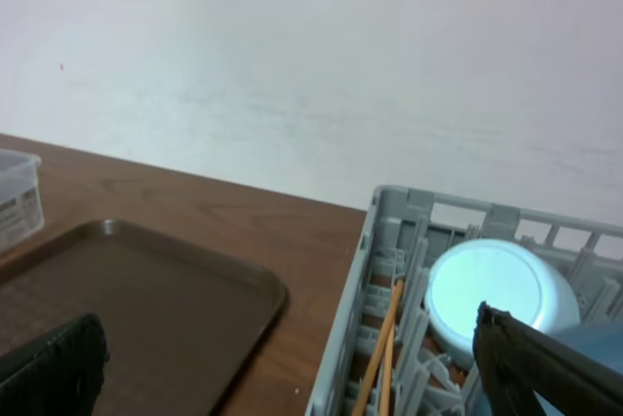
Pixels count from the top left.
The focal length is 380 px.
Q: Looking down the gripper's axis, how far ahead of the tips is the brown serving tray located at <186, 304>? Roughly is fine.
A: roughly 10 inches
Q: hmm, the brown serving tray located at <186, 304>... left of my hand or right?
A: left
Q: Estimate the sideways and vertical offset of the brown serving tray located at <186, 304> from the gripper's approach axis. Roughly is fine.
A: left: 4 inches; down: 7 inches
